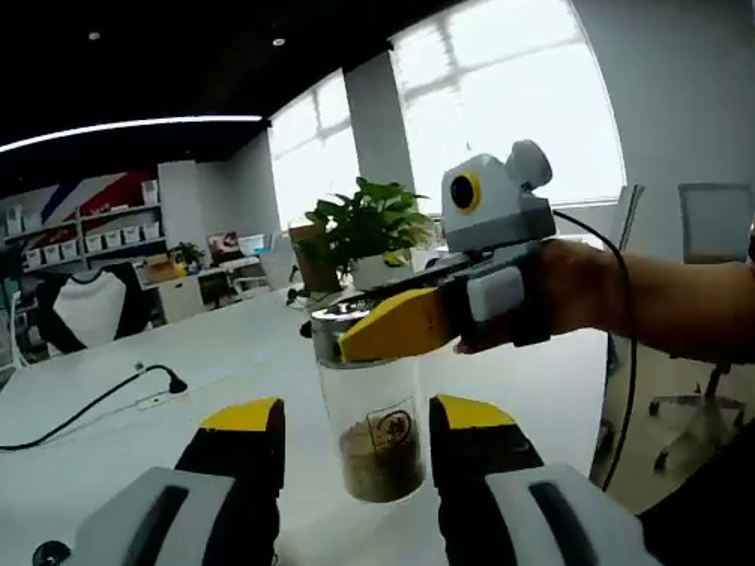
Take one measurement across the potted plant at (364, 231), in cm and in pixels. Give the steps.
Real size ≈ 31.5 cm
Endpoints: (339, 270), (395, 183)
Size in pixels = √((395 − 339)² + (270 − 183)²) = 103 px
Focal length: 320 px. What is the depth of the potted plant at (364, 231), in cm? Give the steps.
Distance = focal length × real size ÷ size in pixels = 320 × 31.5 ÷ 103 = 97.9 cm
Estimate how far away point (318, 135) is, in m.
3.517
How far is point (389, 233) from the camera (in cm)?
94.0
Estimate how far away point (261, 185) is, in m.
4.583
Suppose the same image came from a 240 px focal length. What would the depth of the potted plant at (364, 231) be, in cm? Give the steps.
Distance = focal length × real size ÷ size in pixels = 240 × 31.5 ÷ 103 = 73.4 cm
